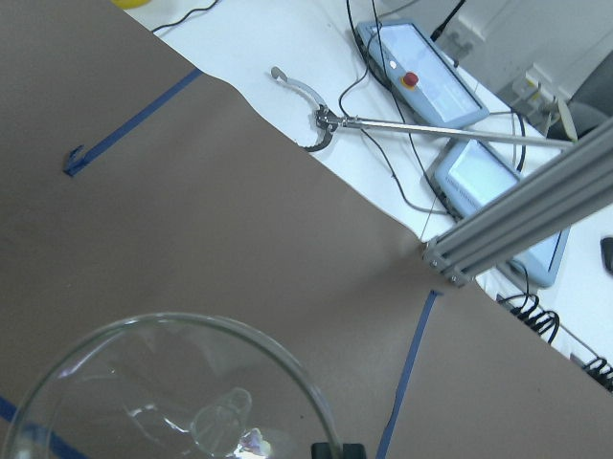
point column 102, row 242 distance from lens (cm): 40.0
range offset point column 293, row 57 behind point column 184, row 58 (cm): 28.3
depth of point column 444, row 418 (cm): 47.8
